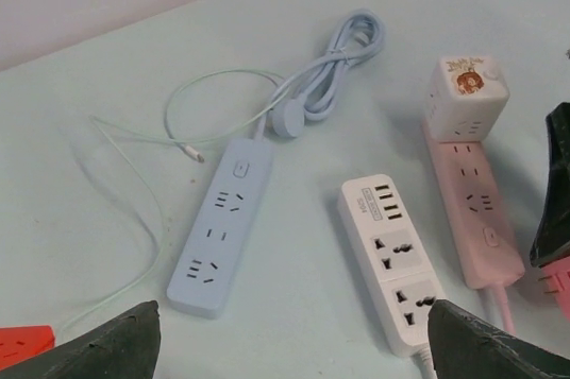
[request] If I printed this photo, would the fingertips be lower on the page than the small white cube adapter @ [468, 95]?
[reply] Yes.
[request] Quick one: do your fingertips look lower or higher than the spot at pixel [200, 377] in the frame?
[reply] Higher.
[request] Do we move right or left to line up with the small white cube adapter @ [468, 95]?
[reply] Right!
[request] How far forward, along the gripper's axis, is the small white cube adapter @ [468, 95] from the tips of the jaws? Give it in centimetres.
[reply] Roughly 27.7 centimetres.
